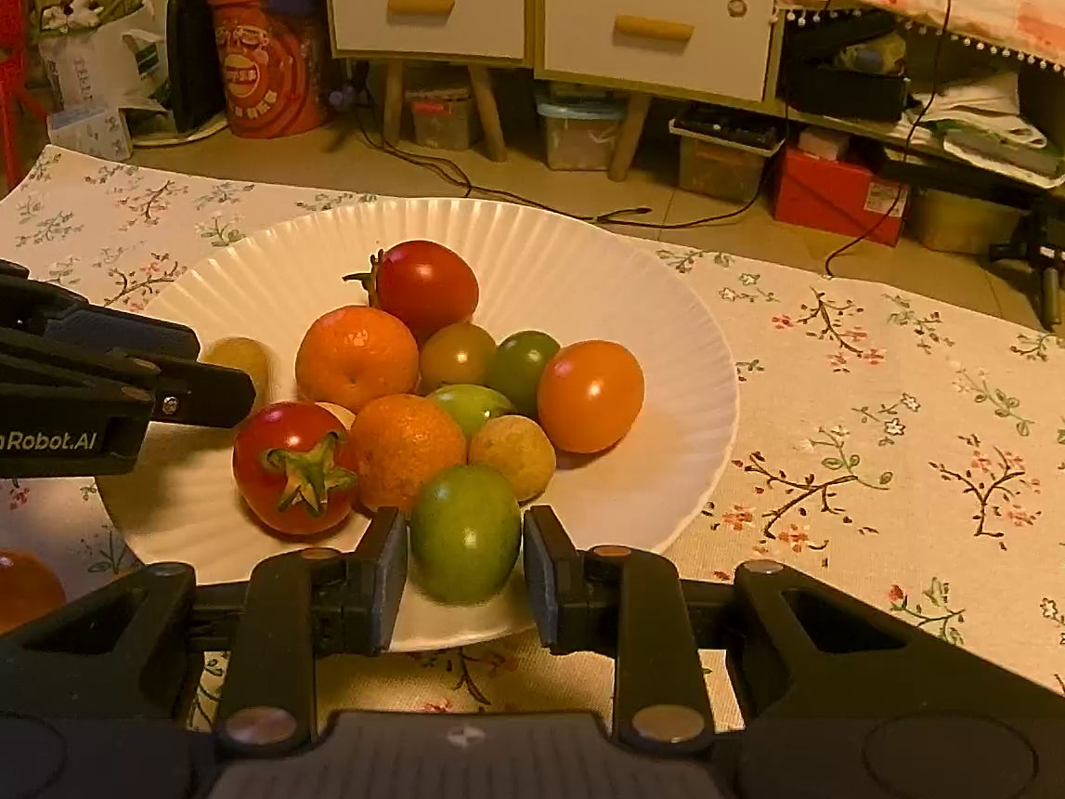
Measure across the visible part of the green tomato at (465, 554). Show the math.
Physical span: about 3.0 cm
Edge pixels: (465, 465), (465, 606)
Apparent span = 606 - 465 = 141 px
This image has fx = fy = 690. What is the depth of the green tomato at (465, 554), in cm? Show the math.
Distance from the camera = focal length * physical span / apparent span = 690 * 3.0 / 141 = 14.7 cm
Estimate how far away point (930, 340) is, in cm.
27.0
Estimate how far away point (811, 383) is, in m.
0.256
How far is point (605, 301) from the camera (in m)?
0.258
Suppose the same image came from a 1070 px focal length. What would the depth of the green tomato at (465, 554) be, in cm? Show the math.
Distance from the camera = focal length * physical span / apparent span = 1070 * 3.0 / 141 = 22.8 cm
